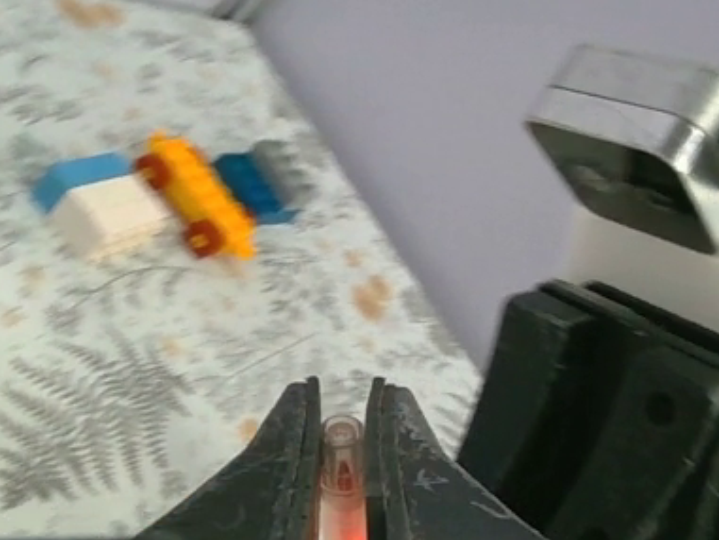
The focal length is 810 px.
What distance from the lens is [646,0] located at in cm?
73.5

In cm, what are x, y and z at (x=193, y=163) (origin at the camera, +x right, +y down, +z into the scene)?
(-12.8, -8.2, 63.4)

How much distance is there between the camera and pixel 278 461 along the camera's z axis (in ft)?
0.328

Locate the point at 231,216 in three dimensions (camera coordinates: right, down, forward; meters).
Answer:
(-0.098, -0.040, 0.624)

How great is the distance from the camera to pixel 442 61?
2.742 ft

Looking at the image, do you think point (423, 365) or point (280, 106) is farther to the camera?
point (280, 106)

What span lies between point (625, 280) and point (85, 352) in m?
0.368

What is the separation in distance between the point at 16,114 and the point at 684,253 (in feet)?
1.650

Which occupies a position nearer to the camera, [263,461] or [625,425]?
[263,461]

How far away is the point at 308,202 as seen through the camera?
2.377 ft

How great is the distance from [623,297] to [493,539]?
0.447ft

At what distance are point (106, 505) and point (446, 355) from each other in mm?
430

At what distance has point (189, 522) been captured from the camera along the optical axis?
8.1cm

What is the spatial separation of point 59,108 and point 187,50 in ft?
0.731

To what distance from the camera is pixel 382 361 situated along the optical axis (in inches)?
27.92

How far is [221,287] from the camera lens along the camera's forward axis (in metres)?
0.614

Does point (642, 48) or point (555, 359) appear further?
point (642, 48)

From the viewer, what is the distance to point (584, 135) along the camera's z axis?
0.567 ft

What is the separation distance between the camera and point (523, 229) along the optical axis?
814mm

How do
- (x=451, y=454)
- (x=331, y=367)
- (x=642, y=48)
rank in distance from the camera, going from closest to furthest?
(x=331, y=367), (x=451, y=454), (x=642, y=48)

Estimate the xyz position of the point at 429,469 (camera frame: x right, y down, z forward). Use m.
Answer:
(0.008, 0.024, 0.097)

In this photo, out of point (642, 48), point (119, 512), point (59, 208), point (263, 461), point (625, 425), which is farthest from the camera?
point (642, 48)
